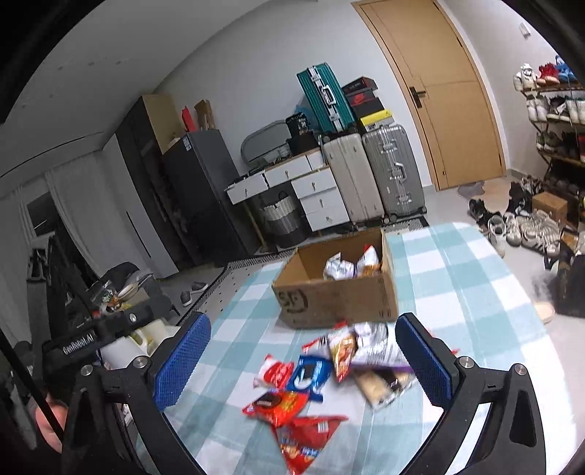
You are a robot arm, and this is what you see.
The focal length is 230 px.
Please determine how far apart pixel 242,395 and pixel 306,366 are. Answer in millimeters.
It comes to 138 mm.
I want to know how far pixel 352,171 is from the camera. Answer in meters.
About 1.821 m.
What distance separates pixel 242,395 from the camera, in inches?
That's 13.2 in.
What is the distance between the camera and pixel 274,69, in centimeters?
Close to 191.5 cm.
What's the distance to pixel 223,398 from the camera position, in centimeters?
Its depth is about 33.9 cm.
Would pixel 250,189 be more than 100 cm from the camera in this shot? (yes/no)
Yes.
